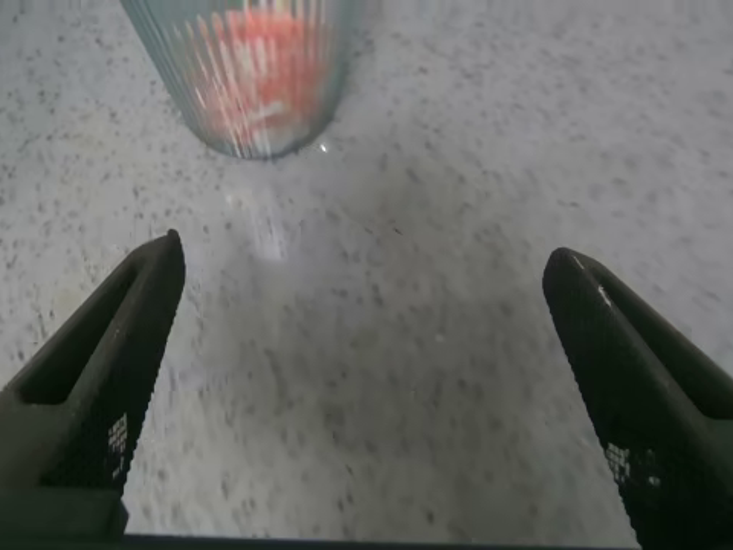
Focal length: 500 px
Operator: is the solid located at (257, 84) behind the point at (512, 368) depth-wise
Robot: No
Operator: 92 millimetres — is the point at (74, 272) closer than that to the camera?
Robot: No
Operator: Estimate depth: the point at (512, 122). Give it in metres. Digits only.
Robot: 0.226
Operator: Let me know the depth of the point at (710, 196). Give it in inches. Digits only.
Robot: 8.8
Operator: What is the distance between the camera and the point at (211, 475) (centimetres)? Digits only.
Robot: 16.8
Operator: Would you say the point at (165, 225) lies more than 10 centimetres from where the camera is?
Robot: Yes
